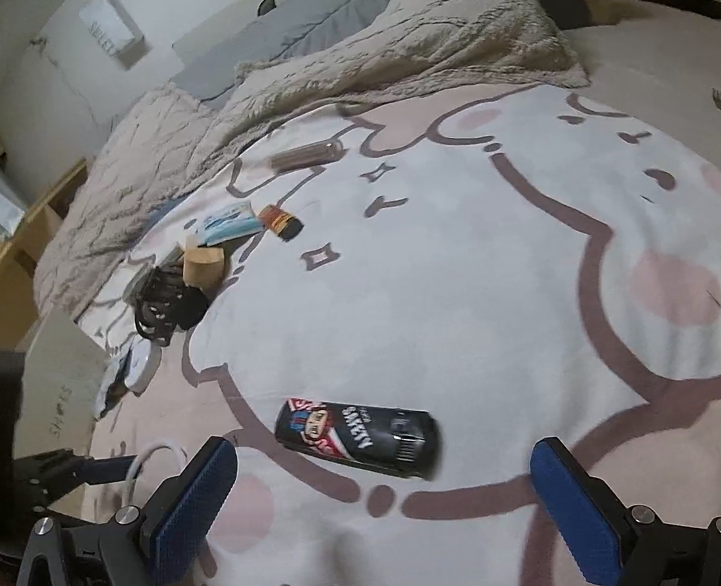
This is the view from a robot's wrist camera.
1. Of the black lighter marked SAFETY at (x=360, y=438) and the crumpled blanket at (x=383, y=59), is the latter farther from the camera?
Yes
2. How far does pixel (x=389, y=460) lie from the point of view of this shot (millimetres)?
Approx. 122 millimetres
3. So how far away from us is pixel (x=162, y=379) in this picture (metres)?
Approx. 0.257 metres
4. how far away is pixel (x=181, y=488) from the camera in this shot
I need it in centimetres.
Approx. 7.1 centimetres
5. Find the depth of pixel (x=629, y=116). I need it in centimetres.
Approx. 19.2 centimetres
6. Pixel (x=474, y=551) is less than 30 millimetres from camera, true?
No
